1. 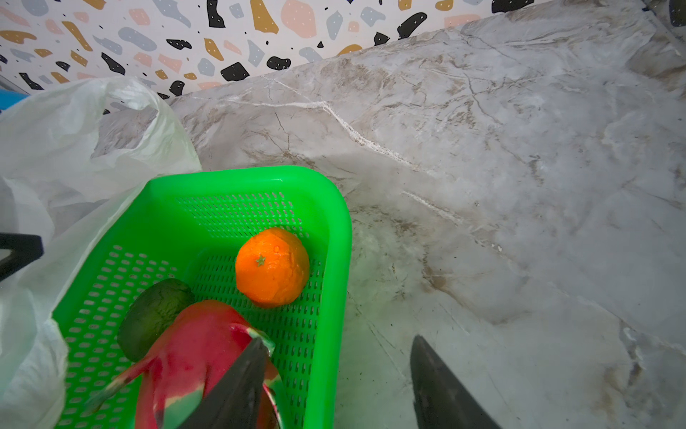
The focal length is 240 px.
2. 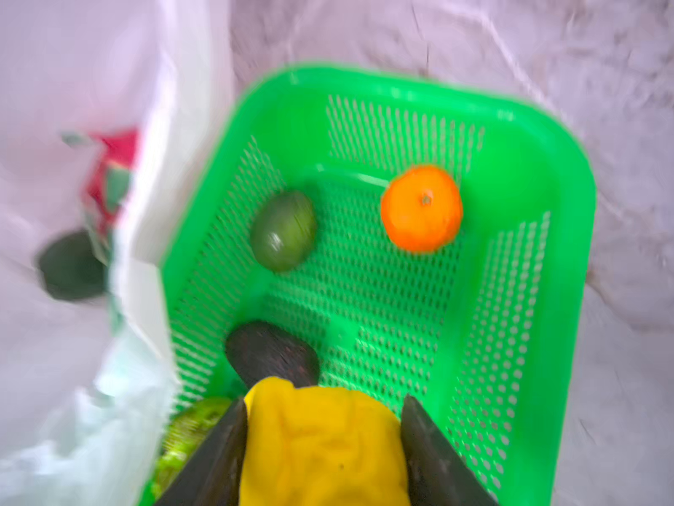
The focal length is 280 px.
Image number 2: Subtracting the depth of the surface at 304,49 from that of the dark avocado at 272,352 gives -13.9 cm.
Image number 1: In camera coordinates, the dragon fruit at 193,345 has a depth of 16.6 cm.
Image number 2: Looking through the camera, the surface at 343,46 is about 35.3 cm away.
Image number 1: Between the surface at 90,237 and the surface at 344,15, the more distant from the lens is the surface at 344,15.
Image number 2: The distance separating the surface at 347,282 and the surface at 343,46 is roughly 27.9 cm.
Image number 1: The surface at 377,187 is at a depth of 28.5 cm.
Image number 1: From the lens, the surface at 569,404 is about 16.6 cm away.
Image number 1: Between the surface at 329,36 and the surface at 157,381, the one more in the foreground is the surface at 157,381.
